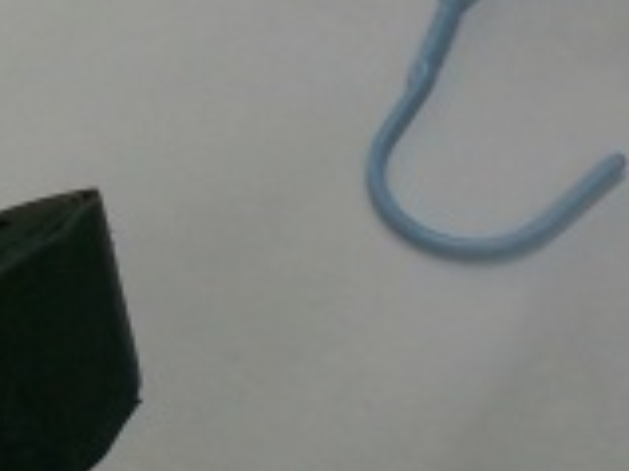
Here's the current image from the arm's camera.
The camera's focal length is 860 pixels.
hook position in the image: <476, 251>
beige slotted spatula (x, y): Not in this picture
